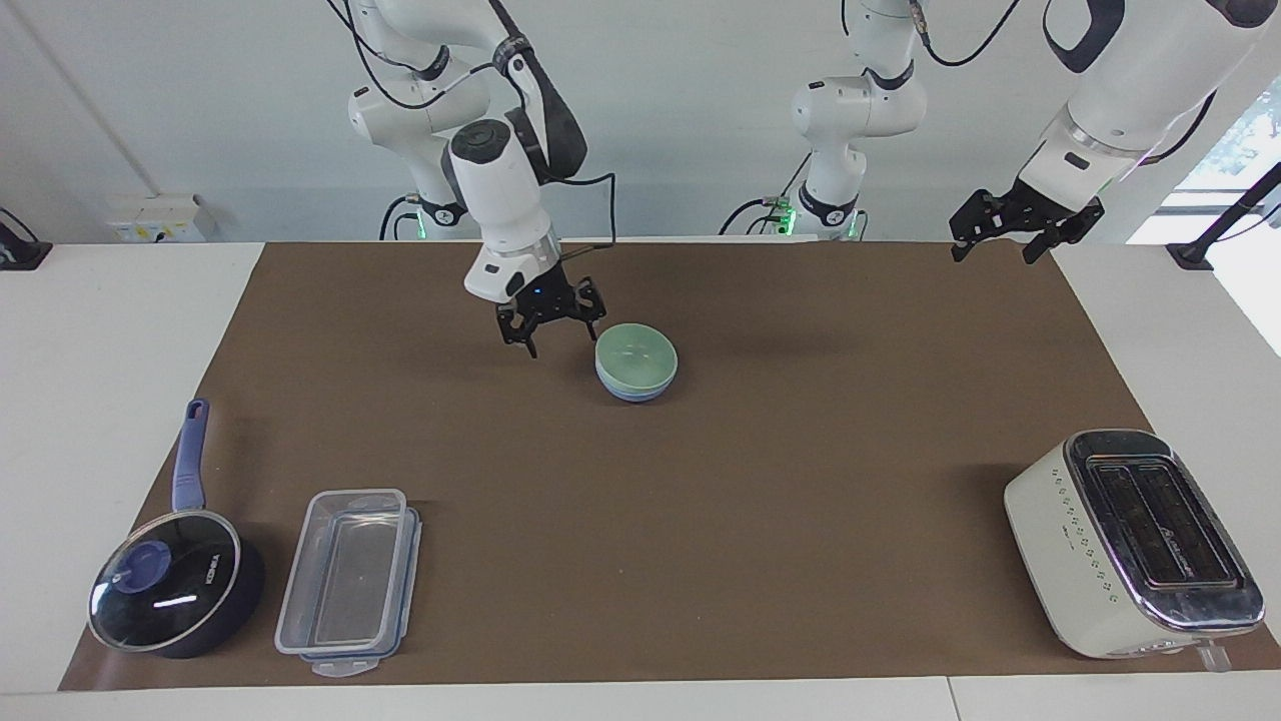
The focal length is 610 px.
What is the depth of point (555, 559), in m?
0.88
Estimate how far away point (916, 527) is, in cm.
90.6
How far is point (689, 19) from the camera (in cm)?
150.0
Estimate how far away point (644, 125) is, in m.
1.75
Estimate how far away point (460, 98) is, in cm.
110.7
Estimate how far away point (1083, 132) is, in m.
0.56
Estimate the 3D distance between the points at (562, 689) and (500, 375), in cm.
50.0
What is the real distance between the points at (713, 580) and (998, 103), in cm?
162.5
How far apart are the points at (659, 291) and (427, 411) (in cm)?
46.9
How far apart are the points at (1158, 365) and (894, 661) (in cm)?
77.2
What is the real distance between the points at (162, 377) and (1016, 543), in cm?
137.8
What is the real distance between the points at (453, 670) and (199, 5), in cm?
159.2
